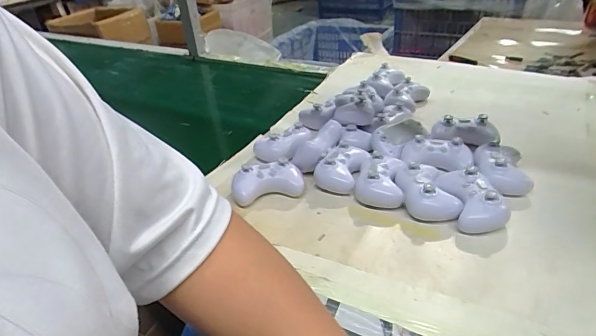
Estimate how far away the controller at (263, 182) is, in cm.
61.4
